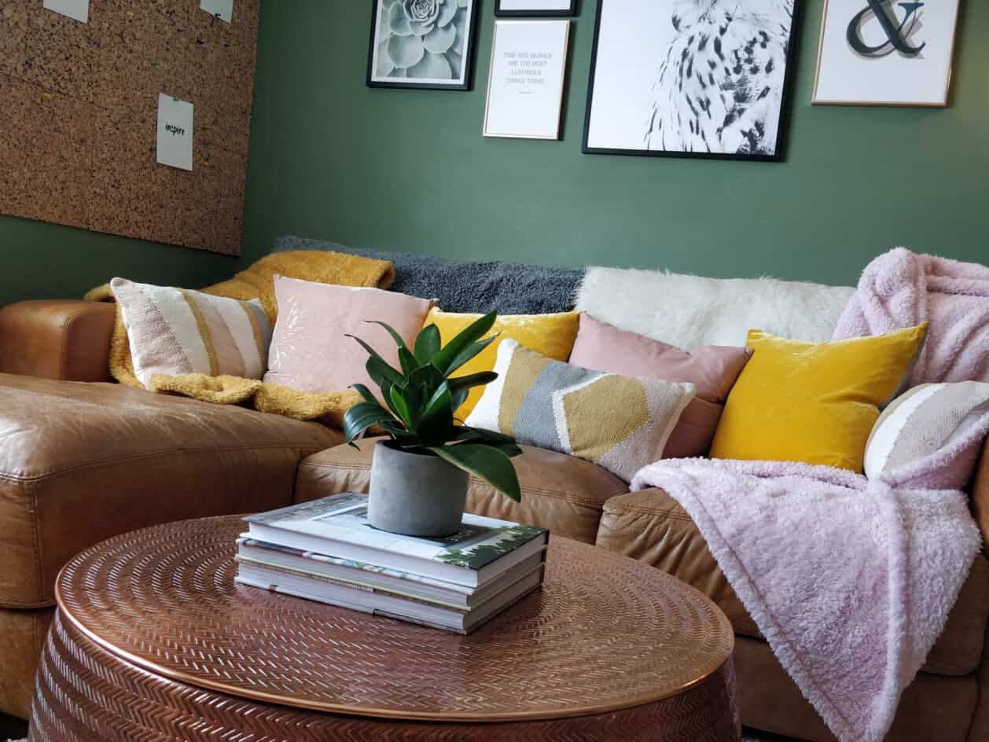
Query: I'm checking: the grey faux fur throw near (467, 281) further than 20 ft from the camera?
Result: no
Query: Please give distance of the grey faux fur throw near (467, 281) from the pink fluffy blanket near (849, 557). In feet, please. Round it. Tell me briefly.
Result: Around 5 ft, point to point.
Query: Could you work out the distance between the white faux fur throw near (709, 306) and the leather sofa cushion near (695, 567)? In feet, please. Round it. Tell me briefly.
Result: Roughly 3 ft in a straight line.
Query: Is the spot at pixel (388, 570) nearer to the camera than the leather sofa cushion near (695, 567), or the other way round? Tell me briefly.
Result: The spot at pixel (388, 570), I think.
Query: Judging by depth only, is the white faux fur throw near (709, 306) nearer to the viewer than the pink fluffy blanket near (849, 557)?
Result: no
